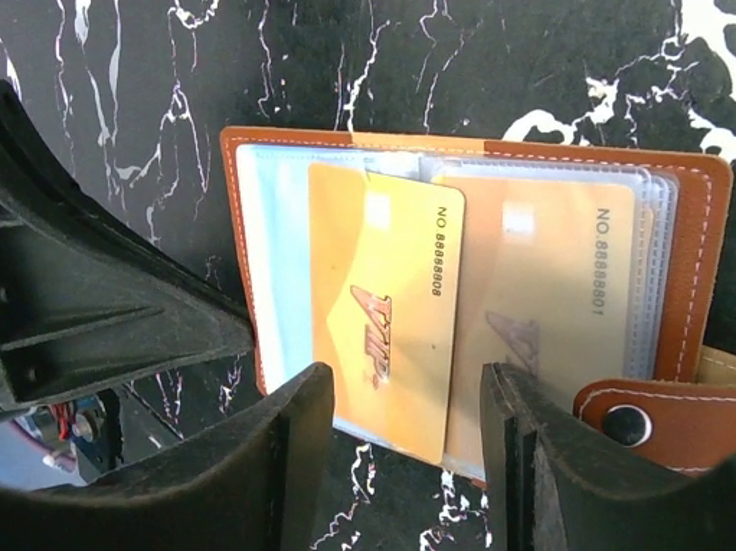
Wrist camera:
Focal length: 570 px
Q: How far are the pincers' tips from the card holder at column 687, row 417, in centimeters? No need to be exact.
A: 7 cm
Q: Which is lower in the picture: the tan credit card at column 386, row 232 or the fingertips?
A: the fingertips
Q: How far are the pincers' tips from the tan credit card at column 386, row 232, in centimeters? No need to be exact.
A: 4 cm
